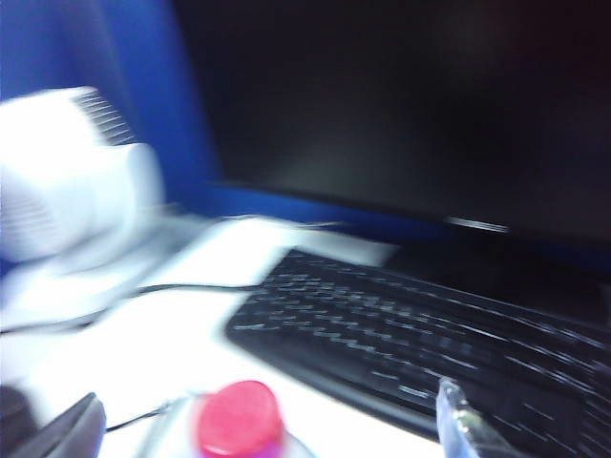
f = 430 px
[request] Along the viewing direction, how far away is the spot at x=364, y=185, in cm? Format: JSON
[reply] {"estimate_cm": 40.7}
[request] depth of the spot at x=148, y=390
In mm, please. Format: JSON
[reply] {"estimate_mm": 446}
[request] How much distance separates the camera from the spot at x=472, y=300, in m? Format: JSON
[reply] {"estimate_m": 0.434}
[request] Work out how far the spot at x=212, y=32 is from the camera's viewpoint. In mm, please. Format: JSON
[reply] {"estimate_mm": 401}
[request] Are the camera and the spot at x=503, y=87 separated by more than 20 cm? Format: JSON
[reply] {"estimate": true}
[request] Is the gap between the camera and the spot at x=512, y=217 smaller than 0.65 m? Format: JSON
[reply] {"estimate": true}
